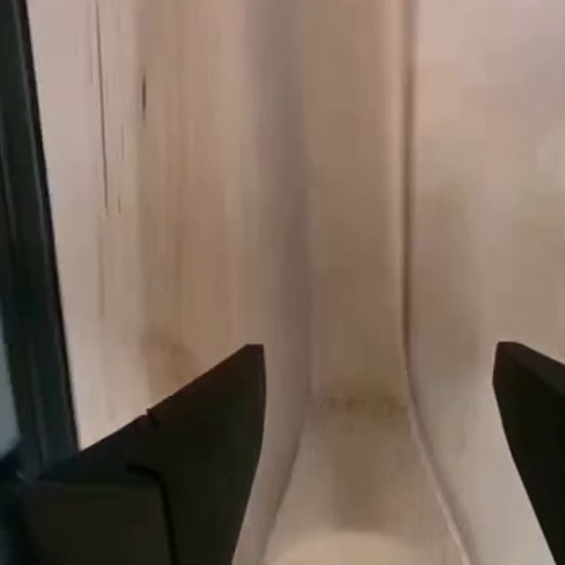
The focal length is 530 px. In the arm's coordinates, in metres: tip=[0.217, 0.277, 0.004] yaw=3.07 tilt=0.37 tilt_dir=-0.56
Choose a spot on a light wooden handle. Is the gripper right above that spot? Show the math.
Light wooden handle: pixel (354, 272)
Going straight down, the gripper lands at: (404, 343)
Offset right in the picture ≈ -0.012 m
Offset up in the picture ≈ 0.016 m
Picture right, in the arm's axes = (cos(yaw), sin(yaw)) = (cos(3.07), sin(3.07)) = (-0.997, 0.072)
Picture up, in the arm's axes = (-sin(yaw), cos(yaw)) = (-0.072, -0.997)
Move = offset right × picture right + offset up × picture up = -0.012 × (-0.997, 0.072) + 0.016 × (-0.072, -0.997) = (0.011, -0.017) m
Target = tip + move = (0.217, 0.277) + (0.011, -0.017) = (0.228, 0.260) m
Length of the move = √(0.011² + (-0.017)²) = 0.02025 m
Lined up (within 0.02 m)? 0.02025 ≥ 0.02, so no
